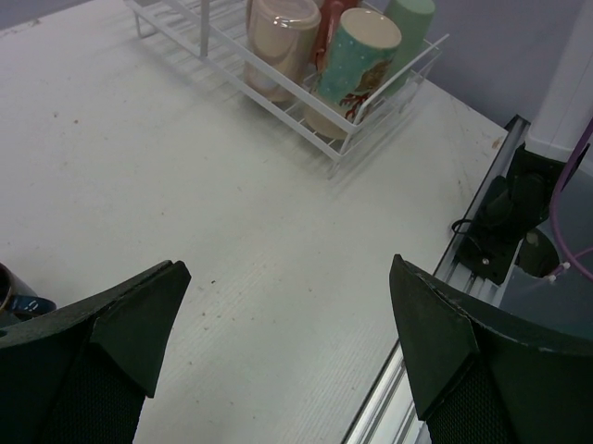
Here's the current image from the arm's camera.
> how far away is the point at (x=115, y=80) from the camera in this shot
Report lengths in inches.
20.6
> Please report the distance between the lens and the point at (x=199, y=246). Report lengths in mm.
423
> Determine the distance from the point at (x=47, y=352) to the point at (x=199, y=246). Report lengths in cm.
35.5
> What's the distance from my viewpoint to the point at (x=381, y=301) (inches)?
17.5
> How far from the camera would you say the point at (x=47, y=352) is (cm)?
7.5
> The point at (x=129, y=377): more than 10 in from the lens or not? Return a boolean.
false
